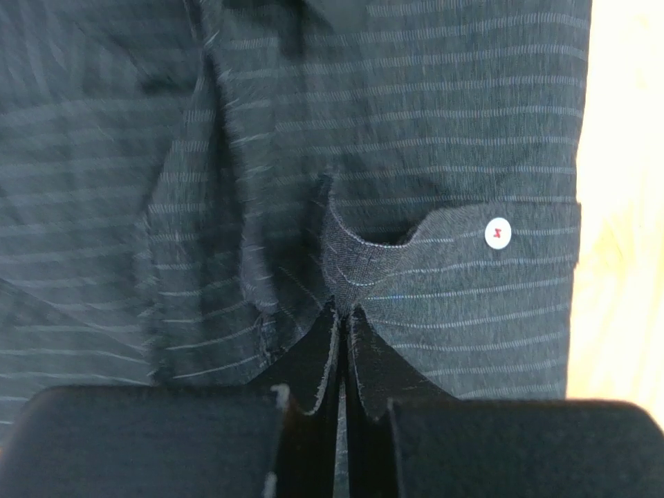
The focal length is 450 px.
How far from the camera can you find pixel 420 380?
0.080m

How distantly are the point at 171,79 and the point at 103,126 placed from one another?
3.5cm

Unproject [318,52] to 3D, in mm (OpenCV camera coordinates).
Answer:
(-6, -82, 187)

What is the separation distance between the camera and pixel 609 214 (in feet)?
0.716

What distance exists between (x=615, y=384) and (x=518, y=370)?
0.233 feet

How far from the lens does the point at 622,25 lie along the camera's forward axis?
0.205m

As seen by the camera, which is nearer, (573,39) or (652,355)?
(573,39)

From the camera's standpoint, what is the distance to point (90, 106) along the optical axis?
0.628 ft

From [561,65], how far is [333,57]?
9.2 centimetres

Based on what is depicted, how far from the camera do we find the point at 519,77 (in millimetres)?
179

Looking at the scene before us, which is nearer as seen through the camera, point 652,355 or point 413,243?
point 413,243

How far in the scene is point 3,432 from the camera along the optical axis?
0.236 metres

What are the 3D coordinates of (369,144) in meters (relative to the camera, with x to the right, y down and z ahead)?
(0.016, -0.044, 0.188)

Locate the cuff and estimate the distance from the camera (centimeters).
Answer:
(464, 265), 18.9 centimeters

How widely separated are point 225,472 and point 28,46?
23.5 centimetres

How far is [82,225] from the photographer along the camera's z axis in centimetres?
19.1

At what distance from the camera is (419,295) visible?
19.2cm

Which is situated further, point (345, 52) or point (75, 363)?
point (75, 363)
